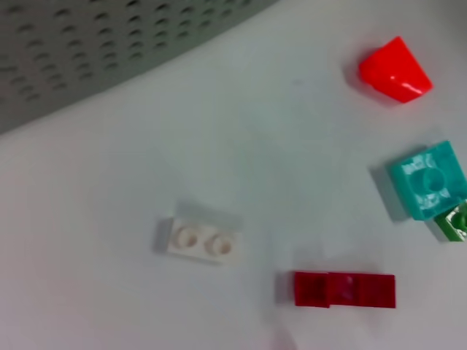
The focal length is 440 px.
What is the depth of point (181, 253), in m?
0.198
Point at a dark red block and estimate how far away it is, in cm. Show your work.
Location: (343, 288)
Edges: (329, 288), (395, 291)
Apparent size = √((395 - 329)² + (291 - 288)²) = 66 px
True size ≈ 3.2 cm
Distance = focal length × true size / apparent size = 440 × 3.2 / 66 = 21.3 cm
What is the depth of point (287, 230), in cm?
21.9
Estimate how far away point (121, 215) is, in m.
0.202
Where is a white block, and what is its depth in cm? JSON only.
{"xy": [201, 240], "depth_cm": 20.0}
